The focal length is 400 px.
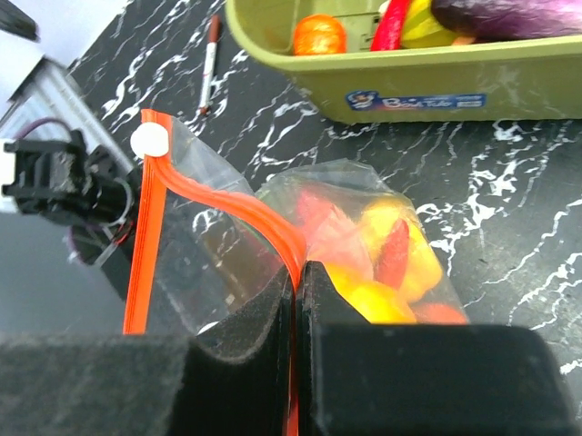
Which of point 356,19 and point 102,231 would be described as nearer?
point 356,19

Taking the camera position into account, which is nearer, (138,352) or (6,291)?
(138,352)

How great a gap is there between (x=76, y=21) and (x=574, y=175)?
738 millimetres

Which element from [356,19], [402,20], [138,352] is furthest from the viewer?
[356,19]

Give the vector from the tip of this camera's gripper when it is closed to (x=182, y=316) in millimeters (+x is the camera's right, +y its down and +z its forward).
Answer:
(-94, 65, 191)

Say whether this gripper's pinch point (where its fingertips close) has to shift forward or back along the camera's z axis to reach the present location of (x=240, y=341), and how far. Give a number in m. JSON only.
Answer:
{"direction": "back", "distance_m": 0.074}

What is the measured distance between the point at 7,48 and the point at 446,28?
646 mm

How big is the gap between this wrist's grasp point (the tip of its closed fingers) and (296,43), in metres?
0.303

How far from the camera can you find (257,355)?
0.063m

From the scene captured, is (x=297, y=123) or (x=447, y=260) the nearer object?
(x=447, y=260)

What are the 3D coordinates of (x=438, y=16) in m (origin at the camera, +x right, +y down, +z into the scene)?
(0.130, -0.177, 0.336)

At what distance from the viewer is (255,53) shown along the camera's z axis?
0.307 m

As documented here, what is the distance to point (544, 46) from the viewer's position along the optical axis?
0.227 meters

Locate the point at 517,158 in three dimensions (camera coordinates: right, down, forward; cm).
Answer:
(22.4, -5.9, 37.2)

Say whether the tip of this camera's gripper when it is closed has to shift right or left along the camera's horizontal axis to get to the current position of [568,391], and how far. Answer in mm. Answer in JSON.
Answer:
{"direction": "right", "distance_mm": 19}

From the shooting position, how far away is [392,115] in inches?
14.97

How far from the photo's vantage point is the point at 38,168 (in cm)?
42.4

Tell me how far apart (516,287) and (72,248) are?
1.862 ft

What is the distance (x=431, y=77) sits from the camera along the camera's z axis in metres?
0.289

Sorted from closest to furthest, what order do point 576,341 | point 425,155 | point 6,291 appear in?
point 576,341, point 425,155, point 6,291

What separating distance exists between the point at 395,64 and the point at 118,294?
0.447m

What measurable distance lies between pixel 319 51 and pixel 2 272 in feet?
1.913

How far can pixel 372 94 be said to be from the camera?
0.335 m

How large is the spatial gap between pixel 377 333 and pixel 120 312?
21.68 inches

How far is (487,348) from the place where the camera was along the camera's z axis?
0.105 ft

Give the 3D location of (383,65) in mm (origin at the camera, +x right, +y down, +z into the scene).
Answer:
(65, -107, 272)

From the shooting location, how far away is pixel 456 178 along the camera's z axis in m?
0.392
